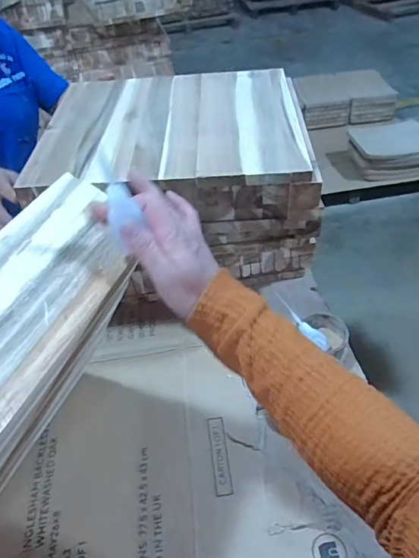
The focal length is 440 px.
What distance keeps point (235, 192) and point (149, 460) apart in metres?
0.39

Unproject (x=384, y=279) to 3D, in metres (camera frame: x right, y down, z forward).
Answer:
(0.751, 0.002, 1.900)

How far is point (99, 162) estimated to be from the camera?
627 mm

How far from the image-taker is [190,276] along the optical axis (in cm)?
36.7

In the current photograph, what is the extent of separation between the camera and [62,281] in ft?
1.18

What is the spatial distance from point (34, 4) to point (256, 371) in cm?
195.3

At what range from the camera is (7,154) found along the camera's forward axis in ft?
3.28

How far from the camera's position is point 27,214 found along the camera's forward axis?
37.9cm

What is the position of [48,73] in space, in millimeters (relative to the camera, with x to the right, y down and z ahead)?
(-386, -491, 1059)

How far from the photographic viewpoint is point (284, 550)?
0.53 metres

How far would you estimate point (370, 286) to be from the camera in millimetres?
1908

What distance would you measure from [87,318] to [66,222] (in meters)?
0.09

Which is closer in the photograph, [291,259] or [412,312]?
[291,259]

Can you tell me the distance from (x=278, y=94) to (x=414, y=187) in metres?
1.82

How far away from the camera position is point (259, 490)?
1.888ft

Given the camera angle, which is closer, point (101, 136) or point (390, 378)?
point (101, 136)

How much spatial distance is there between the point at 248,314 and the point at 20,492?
0.46 m

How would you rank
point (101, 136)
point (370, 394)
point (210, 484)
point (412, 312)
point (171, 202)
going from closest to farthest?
point (370, 394) → point (171, 202) → point (210, 484) → point (101, 136) → point (412, 312)

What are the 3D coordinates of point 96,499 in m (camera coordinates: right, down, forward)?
(-0.150, 0.292, 0.586)

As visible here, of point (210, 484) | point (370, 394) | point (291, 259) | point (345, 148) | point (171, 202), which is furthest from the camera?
point (345, 148)

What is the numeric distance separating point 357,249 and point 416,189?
17.39 inches

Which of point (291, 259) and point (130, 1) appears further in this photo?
point (130, 1)

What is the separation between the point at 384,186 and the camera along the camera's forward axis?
2.29 m
